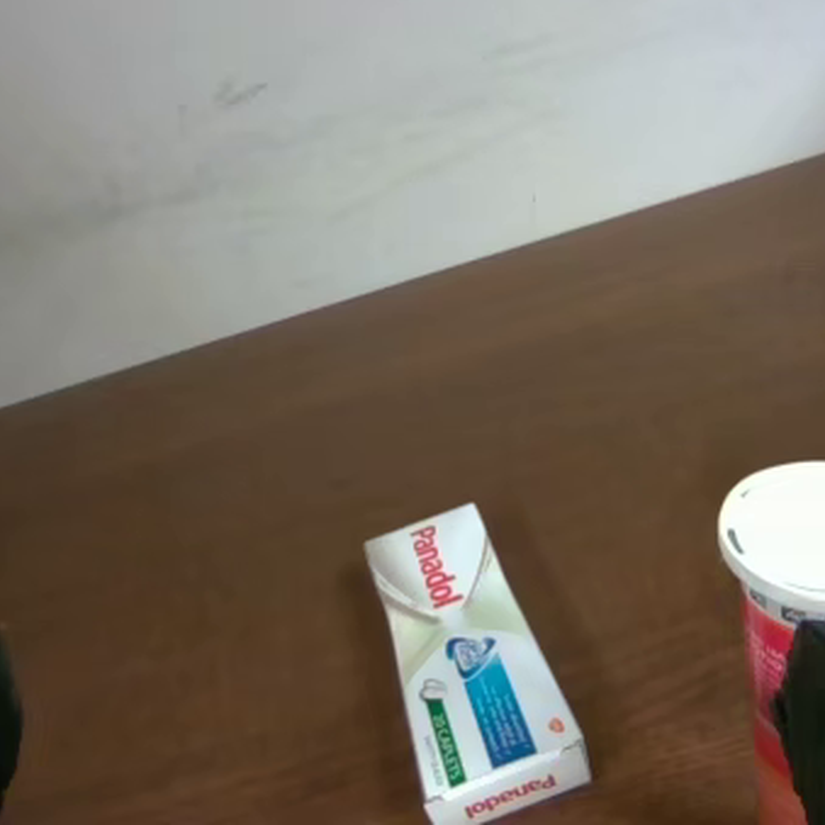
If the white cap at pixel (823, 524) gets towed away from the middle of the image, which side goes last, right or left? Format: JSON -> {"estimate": "left"}
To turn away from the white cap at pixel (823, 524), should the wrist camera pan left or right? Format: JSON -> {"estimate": "left"}
